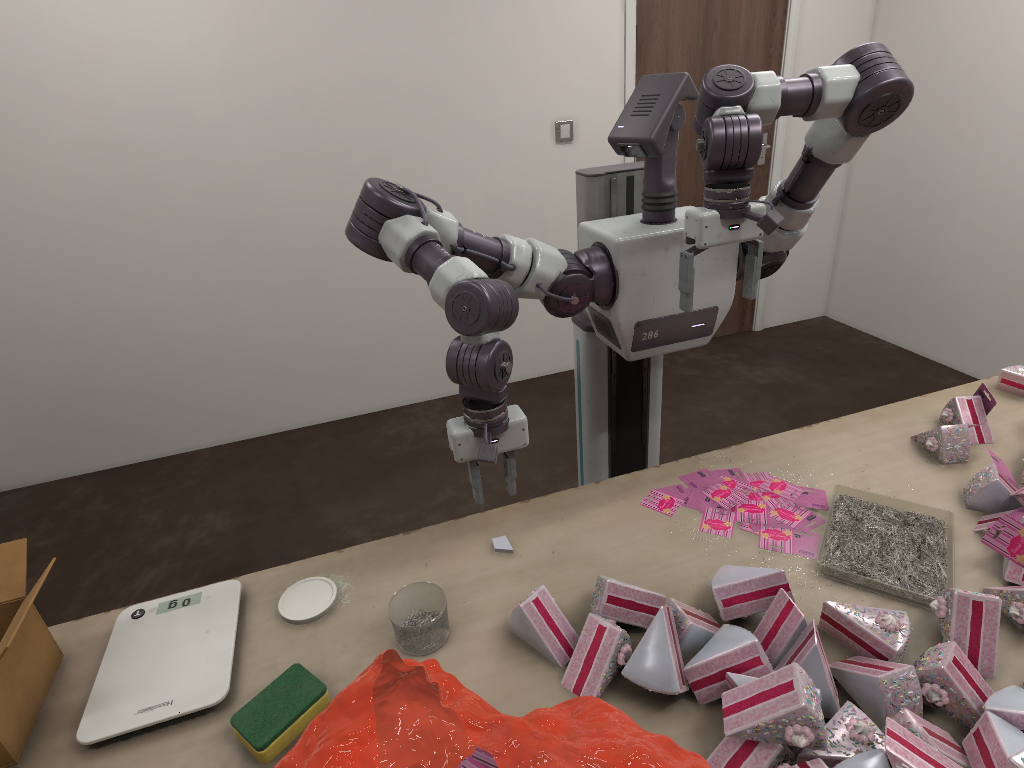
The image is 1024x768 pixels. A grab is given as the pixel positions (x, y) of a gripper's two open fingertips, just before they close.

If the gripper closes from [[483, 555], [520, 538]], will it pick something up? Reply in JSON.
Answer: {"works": true}

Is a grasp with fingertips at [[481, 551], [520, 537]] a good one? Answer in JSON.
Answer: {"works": true}

